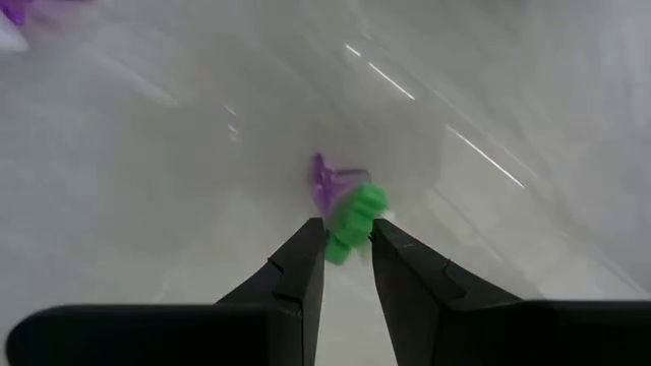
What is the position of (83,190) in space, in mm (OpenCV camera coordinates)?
(-89, 3, 120)

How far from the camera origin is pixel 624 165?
5.22 inches

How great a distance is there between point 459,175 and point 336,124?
2.09 inches

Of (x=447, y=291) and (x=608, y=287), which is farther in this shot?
(x=608, y=287)

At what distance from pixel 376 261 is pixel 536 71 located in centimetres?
9.1

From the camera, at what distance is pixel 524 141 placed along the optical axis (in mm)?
127

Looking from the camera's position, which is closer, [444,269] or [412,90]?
[444,269]

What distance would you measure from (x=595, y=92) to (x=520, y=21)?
0.04m

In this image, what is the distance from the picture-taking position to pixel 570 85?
121mm

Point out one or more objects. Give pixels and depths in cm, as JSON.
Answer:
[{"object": "purple trinket", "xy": [325, 178], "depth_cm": 12.5}, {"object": "green trinket", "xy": [350, 226], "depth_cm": 11.8}]

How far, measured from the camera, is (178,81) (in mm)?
111

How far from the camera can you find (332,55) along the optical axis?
0.11 meters

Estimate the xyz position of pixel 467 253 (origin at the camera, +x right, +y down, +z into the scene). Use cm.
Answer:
(6.1, 3.0, 14.0)

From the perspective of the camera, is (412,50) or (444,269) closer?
(444,269)

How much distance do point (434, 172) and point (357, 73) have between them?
1.89 inches

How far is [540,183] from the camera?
0.435 feet

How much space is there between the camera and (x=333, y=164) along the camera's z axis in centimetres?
12.4

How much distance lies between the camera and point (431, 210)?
0.13 metres
